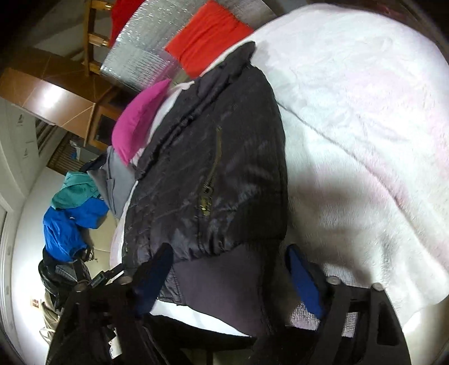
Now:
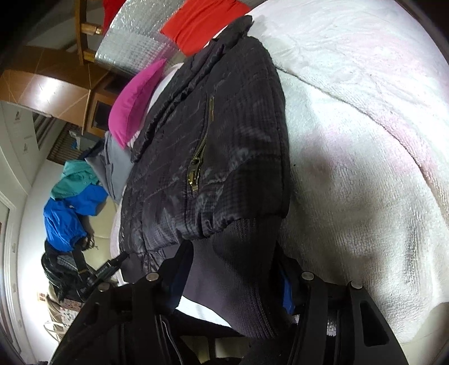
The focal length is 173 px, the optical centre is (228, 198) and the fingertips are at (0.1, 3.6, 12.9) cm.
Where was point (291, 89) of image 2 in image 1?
[291, 128]
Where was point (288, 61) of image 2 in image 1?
[289, 98]
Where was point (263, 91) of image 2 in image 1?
[267, 134]
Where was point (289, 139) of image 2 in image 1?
[287, 176]
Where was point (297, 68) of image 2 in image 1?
[297, 107]
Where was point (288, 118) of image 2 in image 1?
[287, 156]
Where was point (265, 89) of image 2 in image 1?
[269, 132]
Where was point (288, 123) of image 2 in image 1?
[287, 160]
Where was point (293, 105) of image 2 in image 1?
[292, 144]
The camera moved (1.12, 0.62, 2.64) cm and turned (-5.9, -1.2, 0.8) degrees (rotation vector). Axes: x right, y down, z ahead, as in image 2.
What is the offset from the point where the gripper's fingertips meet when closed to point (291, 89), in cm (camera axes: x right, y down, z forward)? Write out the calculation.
In image 1: (291, 128)
Lens distortion: too large to triangulate
Estimated depth: about 11.4 cm
Right of the camera: about 5.2 cm
Down from the camera: about -8.9 cm
From the fingertips = (right, down, depth) - fingertips = (5.2, -8.9, 11.4) - (0.1, 3.6, 12.9) = (5.1, -12.5, -1.5) cm
Between the fingers? no
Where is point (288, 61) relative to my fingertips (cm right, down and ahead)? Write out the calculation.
In image 1: (289, 98)
Lens distortion: too large to triangulate
Estimated depth: about 12.0 cm
Right of the camera: about 5.8 cm
Down from the camera: about -13.2 cm
From the fingertips = (right, down, depth) - fingertips = (5.8, -13.2, 12.0) - (0.1, 3.6, 12.9) = (5.7, -16.8, -0.9) cm
Between the fingers? no
